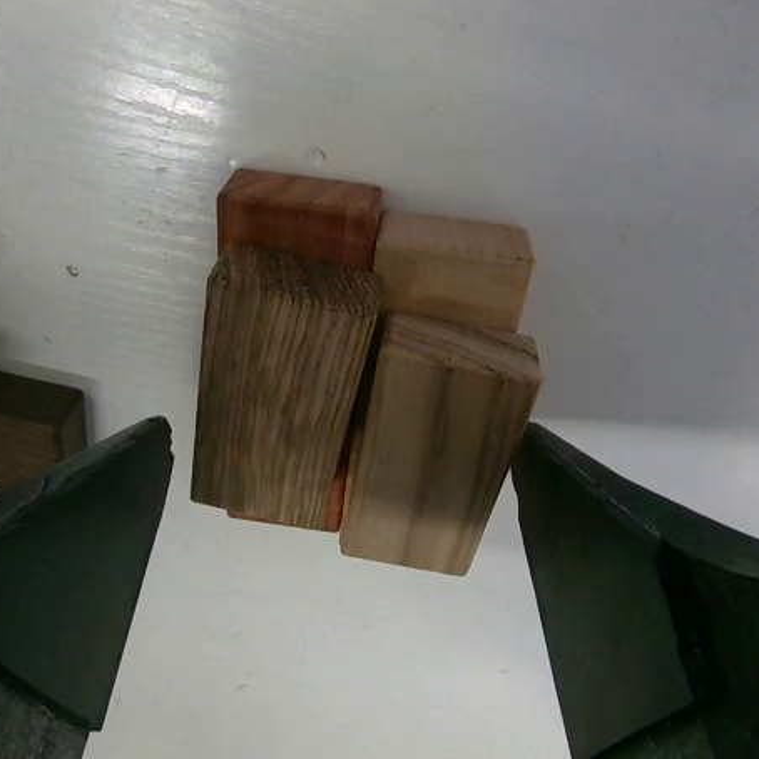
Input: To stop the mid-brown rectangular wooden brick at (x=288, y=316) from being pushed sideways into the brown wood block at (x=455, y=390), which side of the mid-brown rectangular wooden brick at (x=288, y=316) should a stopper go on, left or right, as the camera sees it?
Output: right
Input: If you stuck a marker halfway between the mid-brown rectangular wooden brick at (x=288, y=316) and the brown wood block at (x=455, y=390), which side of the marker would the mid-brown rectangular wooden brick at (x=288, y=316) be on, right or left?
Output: left
